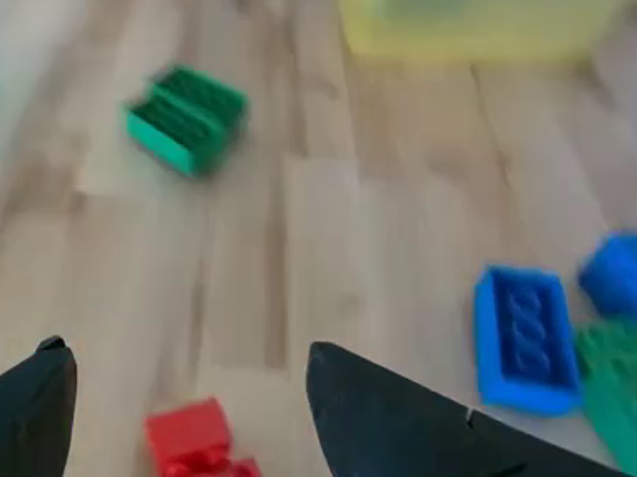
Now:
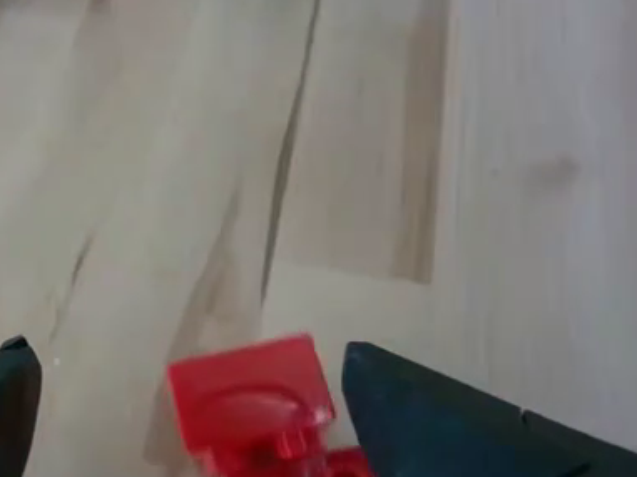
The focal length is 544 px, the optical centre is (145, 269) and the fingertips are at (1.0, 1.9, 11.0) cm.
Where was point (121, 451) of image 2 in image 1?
out of view
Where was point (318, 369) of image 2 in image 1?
[223, 416]
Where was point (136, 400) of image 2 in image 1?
[122, 454]
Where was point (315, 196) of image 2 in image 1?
[218, 324]
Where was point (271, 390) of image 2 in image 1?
[201, 430]
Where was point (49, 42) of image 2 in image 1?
[46, 235]
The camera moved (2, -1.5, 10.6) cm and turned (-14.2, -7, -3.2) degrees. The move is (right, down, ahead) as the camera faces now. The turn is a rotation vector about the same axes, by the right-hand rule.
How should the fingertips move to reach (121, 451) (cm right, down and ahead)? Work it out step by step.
Match in image 1: out of view, so can't triangulate
Estimated depth: about 14.2 cm
Right of the camera = (x - centre x) * depth / focal length = (121 - 145) * 14.2 / 544 = -0.6 cm
Down from the camera = (y - centre y) * depth / focal length = (451 - 269) * 14.2 / 544 = 4.8 cm
Offset = (right, down, depth) - fingertips = (-0.6, 4.8, 14.2) - (1.0, 1.9, 11.0) = (-1.6, 2.9, 3.2) cm
Would closing now pinch that exact spot? no
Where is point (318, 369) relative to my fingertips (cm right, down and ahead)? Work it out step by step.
Match in image 1: (223, 416)
Lens distortion: small
Corrected for the turn = (223, 416) rotated by (14.2, 7, 3.2) degrees = (284, 285)
Shift in y = 285 - 369 = -84 px
Pixels from centre = 285 - 269 = 16 px
Depth = (focal length * move down - pixels from centre * move ahead) / shift = (544 * (-1.5) - 16 * 10.6) / (-84) = (-816 - 169.6) / (-84) = -985.6 / (-84) = 11.7 cm
Right of the camera = (x - centre x) * depth / focal length = (318 - 145) * 11.7 / 544 = 3.7 cm
Down from the camera = (y - centre y) * depth / focal length = (369 - 269) * 11.7 / 544 = 2.2 cm
Offset = (right, down, depth) - fingertips = (3.7, 2.2, 11.7) - (1.0, 1.9, 11.0) = (2.7, 0.3, 0.7) cm
Would closing now pinch that exact spot? maybe
